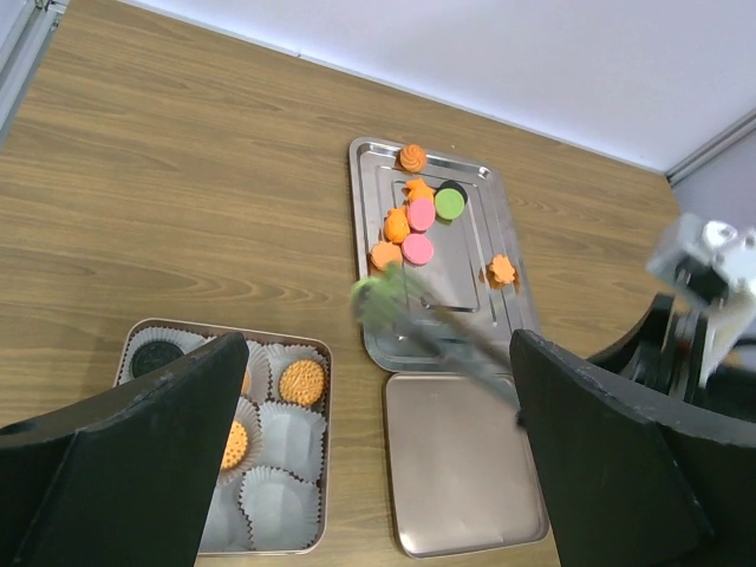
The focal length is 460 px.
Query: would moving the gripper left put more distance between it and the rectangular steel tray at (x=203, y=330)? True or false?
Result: false
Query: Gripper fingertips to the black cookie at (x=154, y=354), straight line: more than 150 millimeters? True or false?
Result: true
